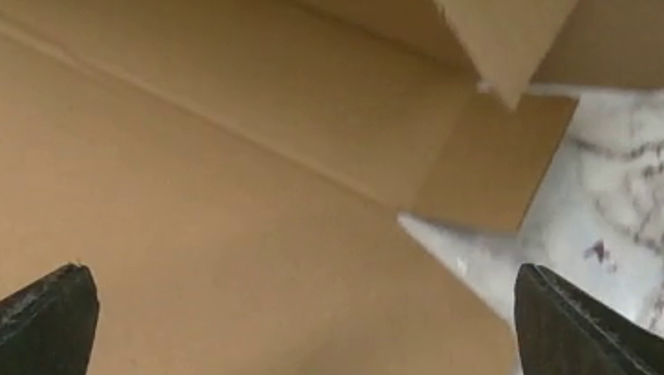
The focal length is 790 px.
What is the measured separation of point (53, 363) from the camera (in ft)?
0.417

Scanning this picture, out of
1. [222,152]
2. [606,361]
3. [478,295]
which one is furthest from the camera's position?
[222,152]

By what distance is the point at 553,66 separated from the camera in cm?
23.3

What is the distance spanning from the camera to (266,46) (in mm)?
256

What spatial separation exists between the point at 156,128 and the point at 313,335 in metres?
0.083

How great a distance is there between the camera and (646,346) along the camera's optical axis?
0.101 m

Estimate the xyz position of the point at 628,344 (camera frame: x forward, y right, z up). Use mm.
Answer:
(102, 38, -20)

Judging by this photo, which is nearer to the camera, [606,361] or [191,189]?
[606,361]

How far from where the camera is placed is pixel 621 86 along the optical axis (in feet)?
0.781

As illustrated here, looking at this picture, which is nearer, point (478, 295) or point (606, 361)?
point (606, 361)

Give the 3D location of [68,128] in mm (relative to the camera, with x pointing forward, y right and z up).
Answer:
(251, -83, 19)

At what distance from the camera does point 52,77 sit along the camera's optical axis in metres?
0.259

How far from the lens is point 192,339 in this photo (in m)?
0.220

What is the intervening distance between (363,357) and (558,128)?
0.086 m

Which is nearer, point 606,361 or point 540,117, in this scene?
point 606,361

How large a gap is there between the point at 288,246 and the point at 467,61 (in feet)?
0.259

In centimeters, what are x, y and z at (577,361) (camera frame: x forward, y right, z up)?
(11.1, 3.5, -2.4)

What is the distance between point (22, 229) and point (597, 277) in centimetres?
16.8

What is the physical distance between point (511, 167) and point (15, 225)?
0.148 m

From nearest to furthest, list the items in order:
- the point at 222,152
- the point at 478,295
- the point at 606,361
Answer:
the point at 606,361, the point at 478,295, the point at 222,152

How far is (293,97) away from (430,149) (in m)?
0.046

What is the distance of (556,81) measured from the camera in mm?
239

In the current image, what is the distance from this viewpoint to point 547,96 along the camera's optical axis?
0.775 feet
